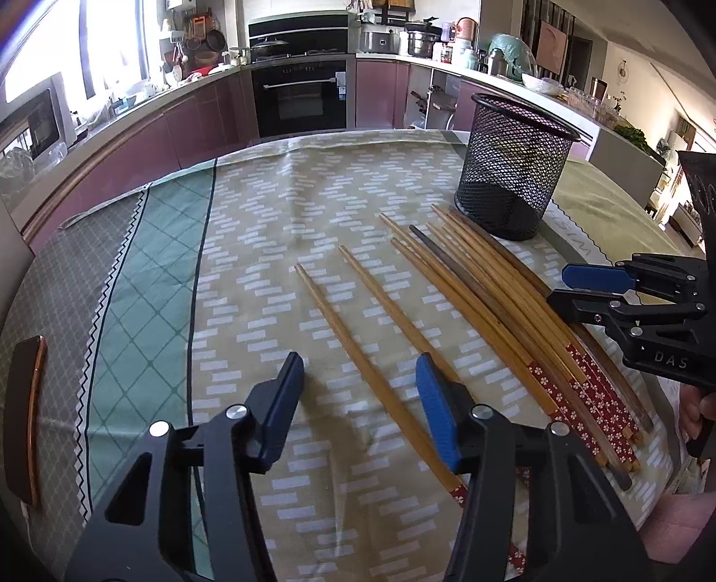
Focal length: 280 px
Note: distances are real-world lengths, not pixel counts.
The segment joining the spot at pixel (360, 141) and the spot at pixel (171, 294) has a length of 9.5 inches.
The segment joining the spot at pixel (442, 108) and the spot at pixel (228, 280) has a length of 66.9 inches.
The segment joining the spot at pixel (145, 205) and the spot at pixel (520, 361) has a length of 13.5 inches.
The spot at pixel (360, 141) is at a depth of 10.7 inches.
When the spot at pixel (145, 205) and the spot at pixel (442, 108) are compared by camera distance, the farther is the spot at pixel (442, 108).
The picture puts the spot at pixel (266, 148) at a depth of 10.1 inches.
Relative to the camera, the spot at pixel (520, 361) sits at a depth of 4.9 inches.
